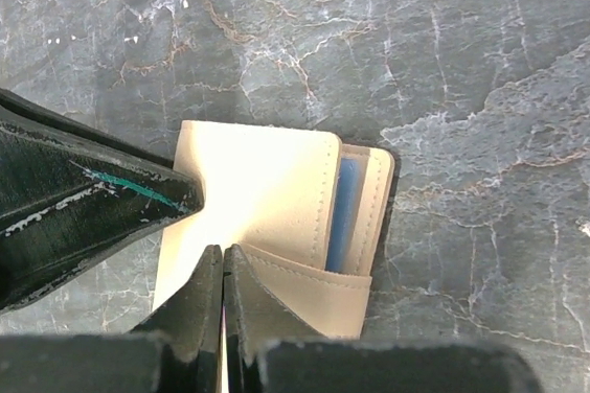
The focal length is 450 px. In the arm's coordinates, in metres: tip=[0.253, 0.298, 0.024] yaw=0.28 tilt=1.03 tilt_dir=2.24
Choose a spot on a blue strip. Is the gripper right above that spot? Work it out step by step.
Blue strip: pixel (348, 211)
Where the gripper would land: (263, 249)
Error right in the image ≈ 0.036 m
Error up in the image ≈ 0.014 m
Image right, in the arm's axes = (cos(yaw), sin(yaw)) = (cos(0.28), sin(0.28)) = (0.961, 0.276)
Image up, in the arm's axes = (-sin(yaw), cos(yaw)) = (-0.276, 0.961)
Move = error right × image right + error up × image up = 0.036 × (0.961, 0.276) + 0.014 × (-0.276, 0.961) = (0.031, 0.023) m
Target = tip + move = (0.253, 0.298) + (0.031, 0.023) = (0.284, 0.321) m
Distance to move = √(0.031² + 0.023²) = 0.039 m
Lined up (within 0.02 m)? 0.039 ≥ 0.02, so no
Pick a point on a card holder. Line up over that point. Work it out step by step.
Card holder: pixel (258, 176)
Where the gripper would land: (263, 249)
Error right in the image ≈ 0.008 m
Error up in the image ≈ 0.026 m
Image right, in the arm's axes = (cos(yaw), sin(yaw)) = (cos(0.28), sin(0.28)) = (0.961, 0.276)
Image up, in the arm's axes = (-sin(yaw), cos(yaw)) = (-0.276, 0.961)
Move = error right × image right + error up × image up = 0.008 × (0.961, 0.276) + 0.026 × (-0.276, 0.961) = (0.001, 0.027) m
Target = tip + move = (0.253, 0.298) + (0.001, 0.027) = (0.254, 0.325) m
Distance to move = √(0.001² + 0.027²) = 0.027 m
Already lined up (within 0.02 m)? 0.027 ≥ 0.02, so no
